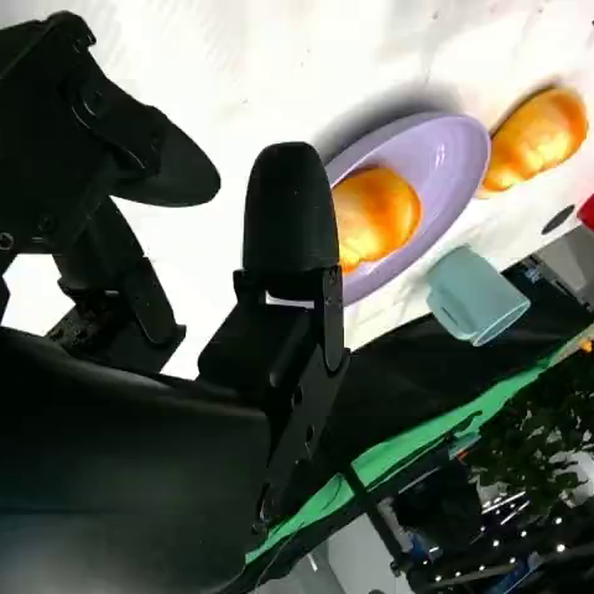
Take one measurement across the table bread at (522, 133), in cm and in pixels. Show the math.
True size ≈ 5.6 cm
Edge pixels: (511, 110), (542, 172)
Size in pixels = √((542 - 511)² + (172 - 110)²) = 69 px
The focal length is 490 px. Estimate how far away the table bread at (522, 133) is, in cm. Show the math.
Depth = focal length × true size / size in pixels = 490 × 5.6 / 69 = 39.8 cm
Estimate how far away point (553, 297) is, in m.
1.145
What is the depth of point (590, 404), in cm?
358.5
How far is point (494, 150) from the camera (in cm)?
38.4
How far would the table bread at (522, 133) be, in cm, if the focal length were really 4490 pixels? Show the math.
Depth = focal length × true size / size in pixels = 4490 × 5.6 / 69 = 364.4 cm
